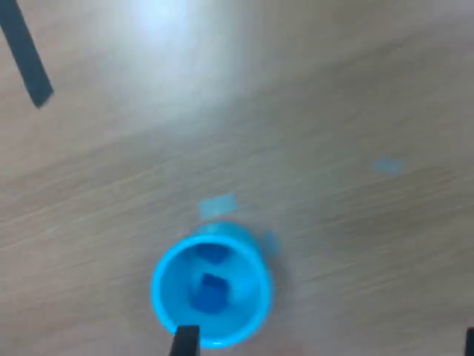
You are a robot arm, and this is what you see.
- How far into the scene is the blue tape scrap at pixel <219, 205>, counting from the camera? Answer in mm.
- It's 432 millimeters away.
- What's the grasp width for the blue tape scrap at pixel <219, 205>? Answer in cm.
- It measures about 1.9 centimeters.
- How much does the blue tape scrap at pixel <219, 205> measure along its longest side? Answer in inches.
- About 1.4 inches.
